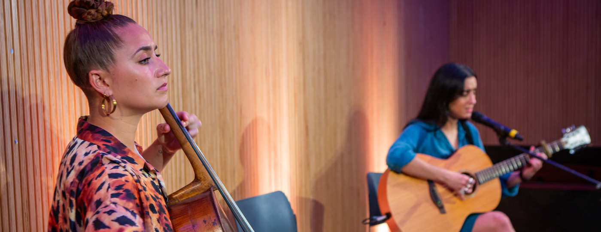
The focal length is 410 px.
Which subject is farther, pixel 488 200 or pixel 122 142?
pixel 488 200

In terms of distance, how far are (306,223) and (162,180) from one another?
2.03 metres

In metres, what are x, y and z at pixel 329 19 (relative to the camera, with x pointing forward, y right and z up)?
(3.23, 0.23, 0.76)

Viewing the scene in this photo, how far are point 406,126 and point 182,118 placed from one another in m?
1.92

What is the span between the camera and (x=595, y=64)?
15.3 feet

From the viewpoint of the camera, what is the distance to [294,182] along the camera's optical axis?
2.93 metres

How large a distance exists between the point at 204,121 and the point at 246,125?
340 mm

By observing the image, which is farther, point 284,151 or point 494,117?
point 494,117

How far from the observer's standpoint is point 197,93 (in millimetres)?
2164

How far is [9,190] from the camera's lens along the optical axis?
142 centimetres

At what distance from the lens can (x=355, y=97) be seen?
3578 mm

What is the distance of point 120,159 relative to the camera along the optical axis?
103cm

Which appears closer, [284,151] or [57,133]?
[57,133]

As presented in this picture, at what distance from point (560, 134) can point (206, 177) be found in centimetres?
501

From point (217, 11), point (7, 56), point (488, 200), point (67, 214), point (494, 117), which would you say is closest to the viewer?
point (67, 214)

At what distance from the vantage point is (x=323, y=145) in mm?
3219

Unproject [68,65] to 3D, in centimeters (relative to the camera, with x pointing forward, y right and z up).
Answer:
(114, -65, 14)

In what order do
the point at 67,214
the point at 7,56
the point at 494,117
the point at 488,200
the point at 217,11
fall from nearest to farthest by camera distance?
1. the point at 67,214
2. the point at 7,56
3. the point at 217,11
4. the point at 488,200
5. the point at 494,117

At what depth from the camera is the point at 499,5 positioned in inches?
202

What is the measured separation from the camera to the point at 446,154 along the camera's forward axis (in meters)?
2.89

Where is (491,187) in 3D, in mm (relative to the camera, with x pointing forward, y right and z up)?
(2857, 1329, -498)

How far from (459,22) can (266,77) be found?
3729 millimetres

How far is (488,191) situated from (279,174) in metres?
1.45
